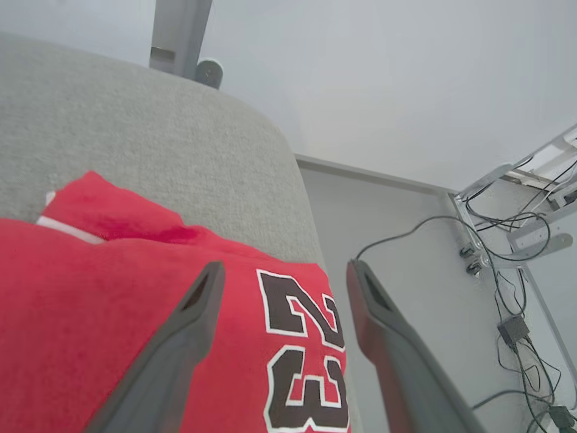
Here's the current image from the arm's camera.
Depth-wise, which is further back, pixel (574, 173) or pixel (23, 156)?
pixel (574, 173)
Depth-wise, which is further back, pixel (120, 50) or pixel (228, 66)?
pixel (228, 66)
Depth-wise, which is further back, pixel (324, 150) or pixel (406, 346)?
pixel (324, 150)
How far off is pixel (253, 62) from whoever took this picture?
52.2 centimetres
Give the 3D distance separating pixel (120, 50) and pixel (406, 346).
53.6 centimetres
Estimate, in the real 3D scene, the distance from pixel (228, 66) to pixel (253, 62).
4.6 centimetres
Estimate how far pixel (324, 150) lies from pixel (23, 156) in the physical scene.
64.1 centimetres
